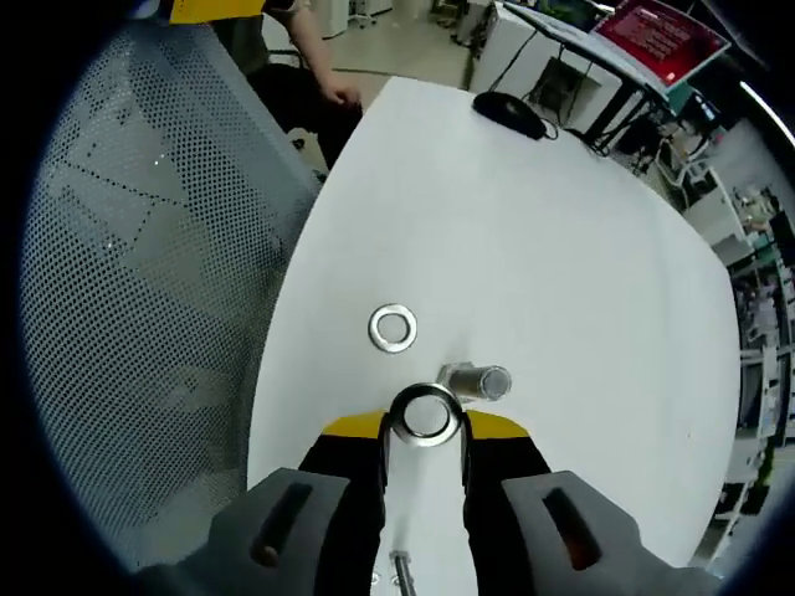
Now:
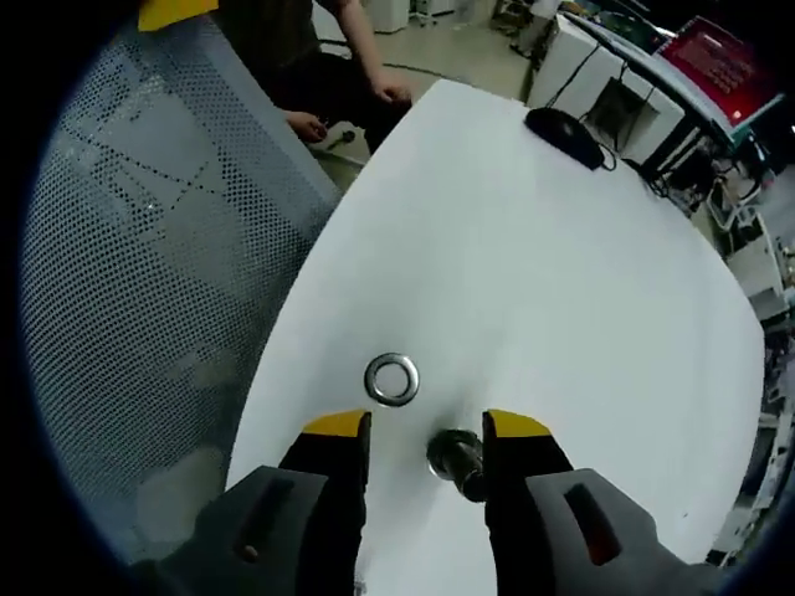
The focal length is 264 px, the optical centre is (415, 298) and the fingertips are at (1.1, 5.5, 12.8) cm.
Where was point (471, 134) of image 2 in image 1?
[427, 122]
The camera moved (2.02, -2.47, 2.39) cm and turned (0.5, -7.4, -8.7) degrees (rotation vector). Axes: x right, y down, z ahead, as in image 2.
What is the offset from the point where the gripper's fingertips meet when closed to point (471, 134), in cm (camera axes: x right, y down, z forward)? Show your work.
In image 1: (427, 122)
Lens distortion: too large to triangulate
Depth ≈ 24.6 cm
Right of the camera ≈ 6.2 cm
Down from the camera ≈ -18.1 cm
Offset = (right, down, depth) - fingertips = (6.2, -18.1, 24.6) - (1.1, 5.5, 12.8) = (5.1, -23.6, 11.8) cm
Would closing now pinch that exact spot? no
